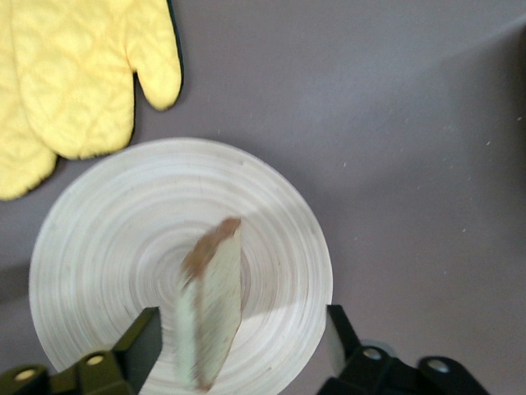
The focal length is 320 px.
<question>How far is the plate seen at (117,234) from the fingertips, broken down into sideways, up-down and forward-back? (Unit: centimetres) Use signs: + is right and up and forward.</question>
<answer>(-14.1, 0.3, 16.9)</answer>
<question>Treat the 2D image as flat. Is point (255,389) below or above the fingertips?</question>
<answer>below</answer>
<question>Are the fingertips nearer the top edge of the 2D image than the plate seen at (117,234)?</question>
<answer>no</answer>
